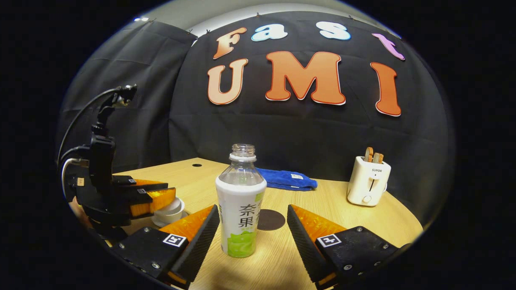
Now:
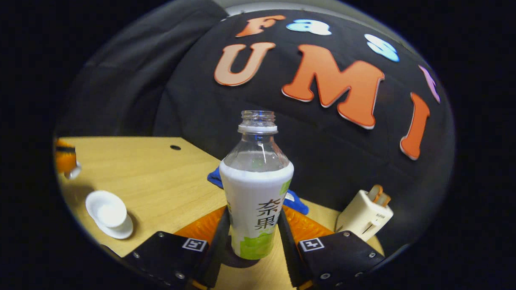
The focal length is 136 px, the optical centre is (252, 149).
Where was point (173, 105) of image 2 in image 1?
[181, 131]
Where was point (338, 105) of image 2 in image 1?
[311, 94]
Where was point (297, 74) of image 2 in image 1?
[273, 80]
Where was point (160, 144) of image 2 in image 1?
[183, 166]
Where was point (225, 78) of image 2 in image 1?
[219, 98]
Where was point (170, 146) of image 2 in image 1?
[193, 165]
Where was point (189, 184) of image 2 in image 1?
hidden
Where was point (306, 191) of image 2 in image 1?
[312, 170]
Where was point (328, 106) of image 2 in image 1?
[304, 98]
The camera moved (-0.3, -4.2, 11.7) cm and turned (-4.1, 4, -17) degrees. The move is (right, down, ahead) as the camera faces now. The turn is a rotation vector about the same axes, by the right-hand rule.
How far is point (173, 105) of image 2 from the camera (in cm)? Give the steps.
Same point in image 1: (181, 131)
Lens distortion: too large to triangulate
Depth by eye: about 72.8 cm
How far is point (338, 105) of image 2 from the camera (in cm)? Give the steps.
Same point in image 1: (311, 94)
Lens distortion: too large to triangulate
Depth by eye: about 34.0 cm
